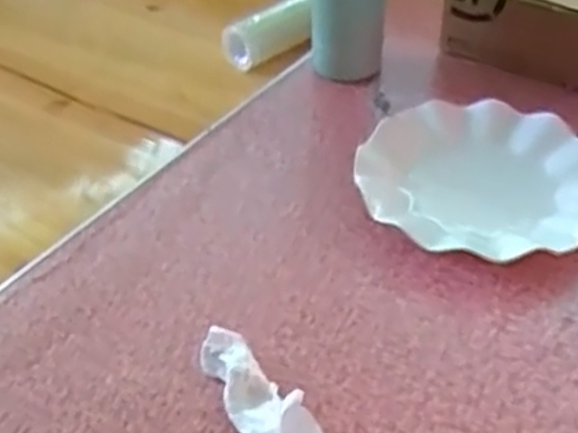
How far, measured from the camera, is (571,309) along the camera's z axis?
55.4 cm

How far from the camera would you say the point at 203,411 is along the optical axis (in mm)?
492

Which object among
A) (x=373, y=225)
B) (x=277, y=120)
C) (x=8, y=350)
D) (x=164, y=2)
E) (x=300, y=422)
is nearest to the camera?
(x=300, y=422)

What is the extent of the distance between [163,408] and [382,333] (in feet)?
0.500

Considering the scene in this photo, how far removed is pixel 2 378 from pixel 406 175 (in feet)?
1.095

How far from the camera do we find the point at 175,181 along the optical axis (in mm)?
655

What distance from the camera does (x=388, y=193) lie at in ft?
2.033

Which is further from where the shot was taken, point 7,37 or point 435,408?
point 7,37

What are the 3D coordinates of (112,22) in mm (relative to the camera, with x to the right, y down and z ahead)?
(-194, -213, 881)

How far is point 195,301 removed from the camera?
558mm

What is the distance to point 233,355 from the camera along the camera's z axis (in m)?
0.504

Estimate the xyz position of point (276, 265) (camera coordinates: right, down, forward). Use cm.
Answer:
(-0.9, 3.6, 58.5)

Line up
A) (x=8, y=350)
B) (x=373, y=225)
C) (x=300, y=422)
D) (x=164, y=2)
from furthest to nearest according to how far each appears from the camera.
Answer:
(x=164, y=2), (x=373, y=225), (x=8, y=350), (x=300, y=422)

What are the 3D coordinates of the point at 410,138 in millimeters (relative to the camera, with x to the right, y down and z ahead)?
(96, -62, 665)

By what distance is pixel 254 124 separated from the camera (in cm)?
71.7

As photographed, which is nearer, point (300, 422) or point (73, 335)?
point (300, 422)

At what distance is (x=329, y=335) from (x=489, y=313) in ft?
0.354

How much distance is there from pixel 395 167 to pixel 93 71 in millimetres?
349

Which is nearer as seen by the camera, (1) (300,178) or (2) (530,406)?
(2) (530,406)

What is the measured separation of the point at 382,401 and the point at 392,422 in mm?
15

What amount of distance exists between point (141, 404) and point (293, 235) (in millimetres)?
181

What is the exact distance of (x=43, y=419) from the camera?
490 millimetres

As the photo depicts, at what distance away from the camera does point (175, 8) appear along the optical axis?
90.4 cm
